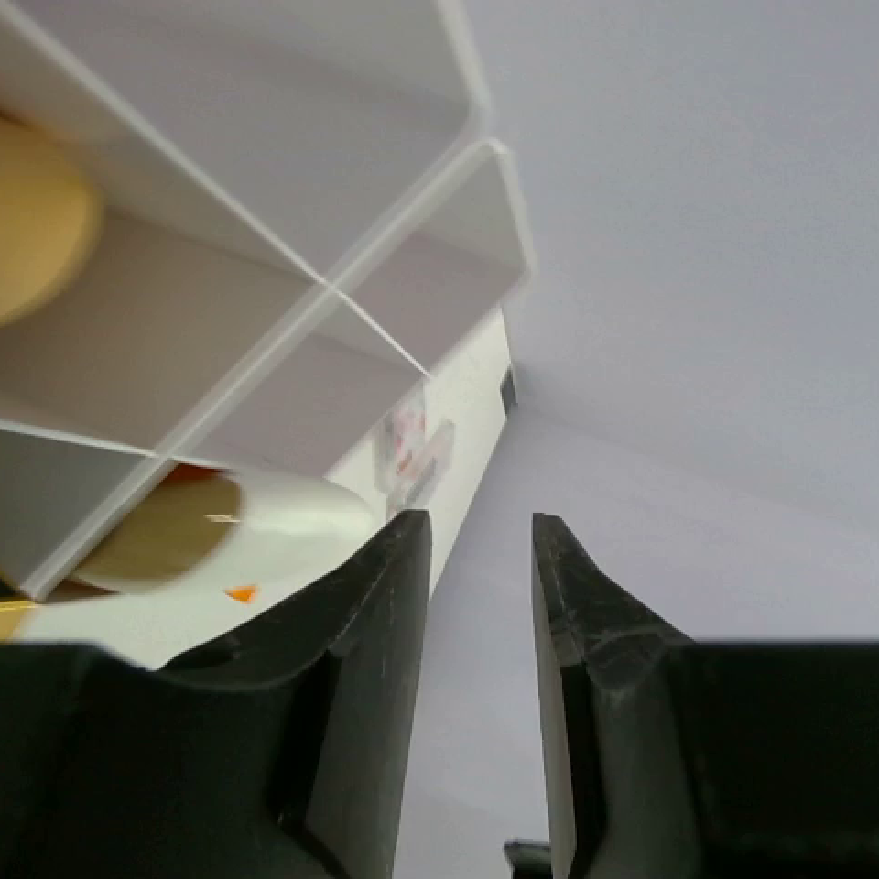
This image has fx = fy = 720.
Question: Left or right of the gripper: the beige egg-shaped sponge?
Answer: left

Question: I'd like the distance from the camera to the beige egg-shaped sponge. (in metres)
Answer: 0.117

